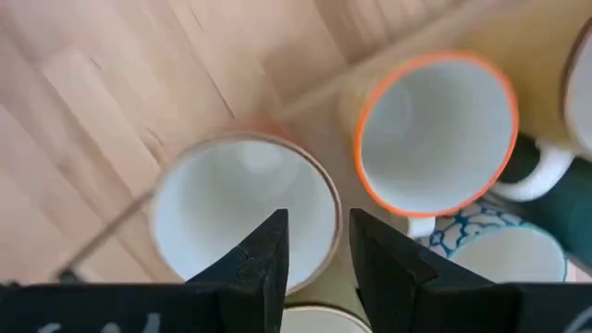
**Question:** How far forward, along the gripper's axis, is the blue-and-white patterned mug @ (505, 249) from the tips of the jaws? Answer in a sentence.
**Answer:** Depth-wise, along the approach, the blue-and-white patterned mug @ (505, 249) lies in front of the fingers by 54 mm.

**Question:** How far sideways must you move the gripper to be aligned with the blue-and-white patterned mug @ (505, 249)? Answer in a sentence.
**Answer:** To line the gripper up with the blue-and-white patterned mug @ (505, 249), it needs to move 116 mm to the right.

